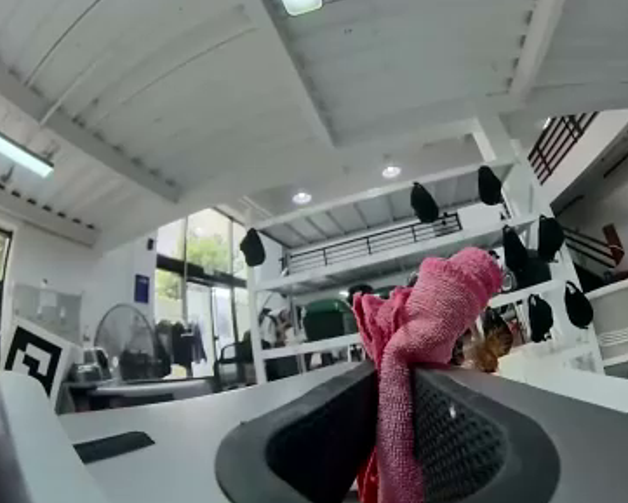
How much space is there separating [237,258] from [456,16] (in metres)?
5.701

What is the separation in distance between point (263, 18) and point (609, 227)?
5.202m

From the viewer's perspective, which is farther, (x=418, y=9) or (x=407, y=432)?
(x=418, y=9)

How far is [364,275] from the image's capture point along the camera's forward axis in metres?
2.012

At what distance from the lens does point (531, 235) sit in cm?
140.9

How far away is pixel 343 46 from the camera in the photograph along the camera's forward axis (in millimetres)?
1591

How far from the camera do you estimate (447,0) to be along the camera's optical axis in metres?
1.165

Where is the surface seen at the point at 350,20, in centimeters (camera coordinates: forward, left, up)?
(139.3, -14.2, 153.3)

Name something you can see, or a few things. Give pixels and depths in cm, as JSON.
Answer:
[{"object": "pink cloth", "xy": [423, 312], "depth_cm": 9.9}]

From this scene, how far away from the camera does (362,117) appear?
7.552 feet

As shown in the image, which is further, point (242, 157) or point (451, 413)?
point (242, 157)

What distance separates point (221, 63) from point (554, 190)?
5753 mm

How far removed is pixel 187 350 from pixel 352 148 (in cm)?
447.3

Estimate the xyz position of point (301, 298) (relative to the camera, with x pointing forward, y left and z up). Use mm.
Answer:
(2190, 105, -382)

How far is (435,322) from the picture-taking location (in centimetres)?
9.6

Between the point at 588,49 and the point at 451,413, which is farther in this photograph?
the point at 588,49

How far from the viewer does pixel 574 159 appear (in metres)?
2.902

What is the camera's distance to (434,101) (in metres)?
2.089
